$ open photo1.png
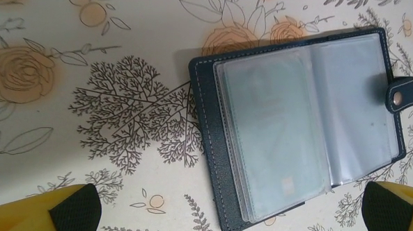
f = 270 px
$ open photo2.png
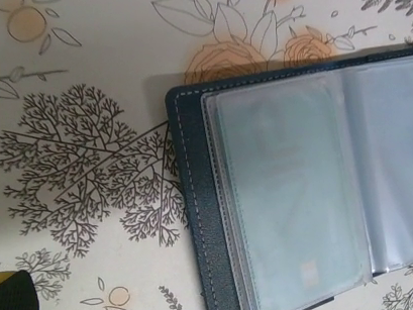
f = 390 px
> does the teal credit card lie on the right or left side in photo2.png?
right
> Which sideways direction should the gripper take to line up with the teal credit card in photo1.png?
right
